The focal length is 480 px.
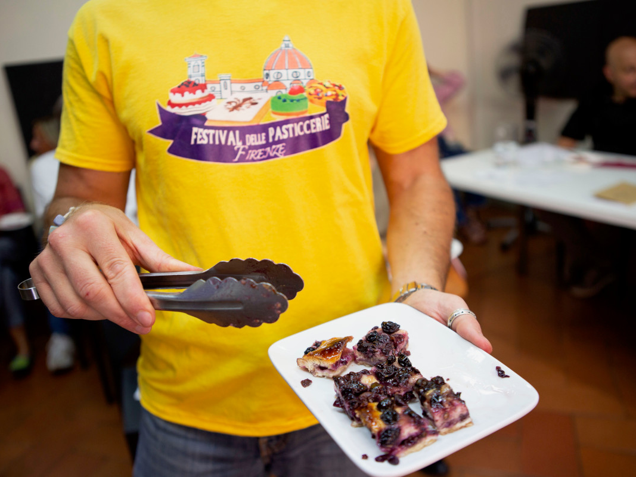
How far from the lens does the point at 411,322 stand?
814mm

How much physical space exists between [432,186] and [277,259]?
407 millimetres

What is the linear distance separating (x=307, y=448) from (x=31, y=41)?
0.96 meters

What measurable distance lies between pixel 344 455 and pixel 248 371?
301 millimetres

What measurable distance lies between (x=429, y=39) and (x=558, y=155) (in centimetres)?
148

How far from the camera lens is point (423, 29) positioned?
5.25 ft

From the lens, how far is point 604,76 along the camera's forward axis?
11.4ft

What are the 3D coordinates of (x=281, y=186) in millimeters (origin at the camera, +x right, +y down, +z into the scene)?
(-63, -90, 823)

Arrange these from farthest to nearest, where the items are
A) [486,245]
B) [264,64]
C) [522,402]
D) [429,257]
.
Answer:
[486,245], [429,257], [264,64], [522,402]

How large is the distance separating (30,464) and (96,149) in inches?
82.8

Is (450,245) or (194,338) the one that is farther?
(450,245)

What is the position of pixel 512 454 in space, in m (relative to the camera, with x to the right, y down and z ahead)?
(0.82, 0.91, 2.01)

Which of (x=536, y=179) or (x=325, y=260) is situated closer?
(x=325, y=260)

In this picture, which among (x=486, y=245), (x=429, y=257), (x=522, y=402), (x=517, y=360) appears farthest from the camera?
(x=486, y=245)

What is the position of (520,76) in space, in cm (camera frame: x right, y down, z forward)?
(161, -129, 378)

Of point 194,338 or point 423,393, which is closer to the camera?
point 423,393

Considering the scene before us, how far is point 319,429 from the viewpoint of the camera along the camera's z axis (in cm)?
102

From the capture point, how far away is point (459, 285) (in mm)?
1876

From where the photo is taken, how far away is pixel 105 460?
2253 mm

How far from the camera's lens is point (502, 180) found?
2855mm

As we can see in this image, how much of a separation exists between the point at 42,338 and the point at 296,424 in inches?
118

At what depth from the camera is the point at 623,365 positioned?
8.13 ft

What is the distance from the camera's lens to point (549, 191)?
2581 millimetres
